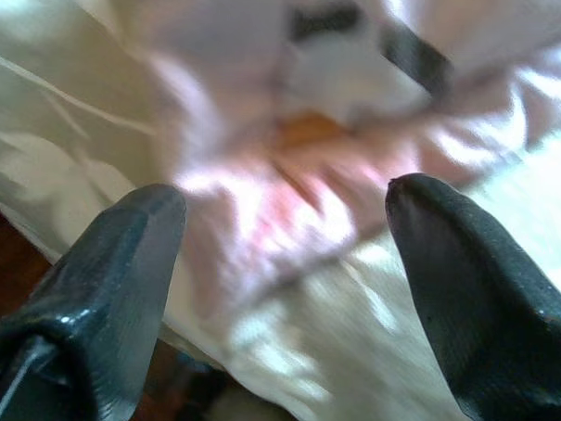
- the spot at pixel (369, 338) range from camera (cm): 15
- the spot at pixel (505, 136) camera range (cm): 15
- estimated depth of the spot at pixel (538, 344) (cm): 5
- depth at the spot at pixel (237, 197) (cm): 13
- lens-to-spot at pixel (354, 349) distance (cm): 15
